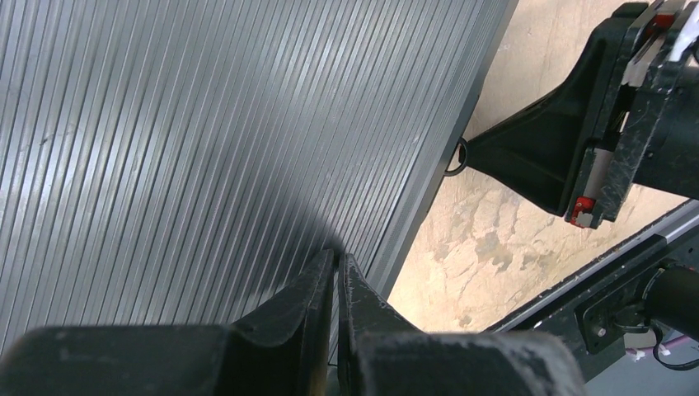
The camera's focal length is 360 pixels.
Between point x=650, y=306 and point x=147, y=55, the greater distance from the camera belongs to point x=650, y=306.
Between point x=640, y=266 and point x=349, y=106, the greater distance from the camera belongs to point x=640, y=266.
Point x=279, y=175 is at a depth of 13.5 centimeters.
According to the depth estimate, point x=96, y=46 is 10.7 centimeters from the camera.
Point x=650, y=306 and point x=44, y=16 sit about 50.9 centimeters from each other.
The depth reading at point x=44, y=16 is 10.2 centimeters.
